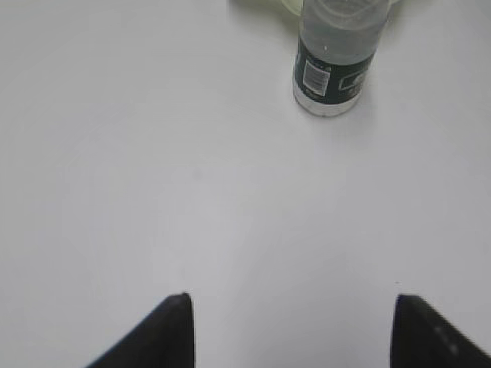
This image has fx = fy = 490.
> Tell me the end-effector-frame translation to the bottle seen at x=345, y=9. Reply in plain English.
About 36 mm to the right, 74 mm up and 234 mm forward.
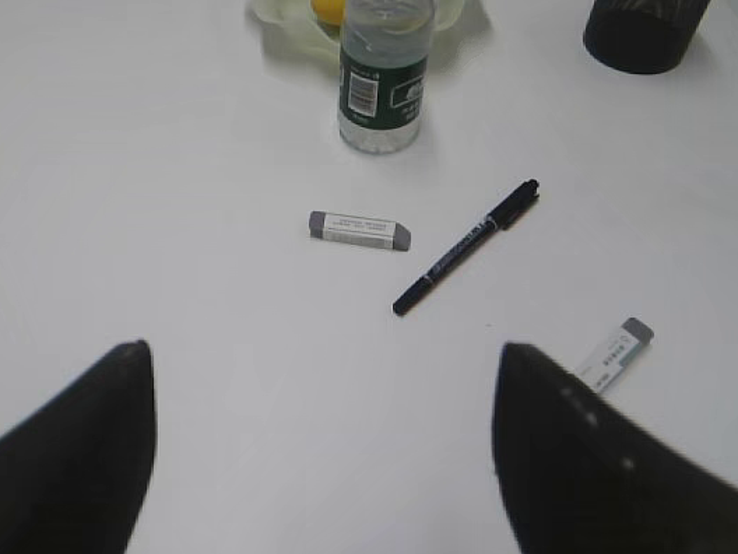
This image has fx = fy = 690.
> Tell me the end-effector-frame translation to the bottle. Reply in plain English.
About 46 mm to the right, 40 mm up and 325 mm forward.
